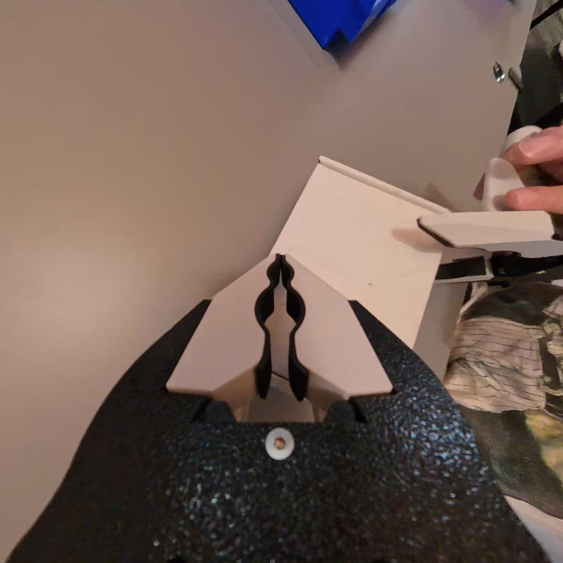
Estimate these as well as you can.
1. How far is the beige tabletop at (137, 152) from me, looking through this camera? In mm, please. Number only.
167
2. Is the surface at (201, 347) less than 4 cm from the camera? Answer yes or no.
No.
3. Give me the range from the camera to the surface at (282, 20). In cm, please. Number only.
22.4
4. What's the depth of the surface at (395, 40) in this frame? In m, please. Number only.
0.293
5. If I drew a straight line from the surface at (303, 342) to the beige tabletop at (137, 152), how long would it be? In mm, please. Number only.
179
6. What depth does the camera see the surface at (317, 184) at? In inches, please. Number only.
6.8
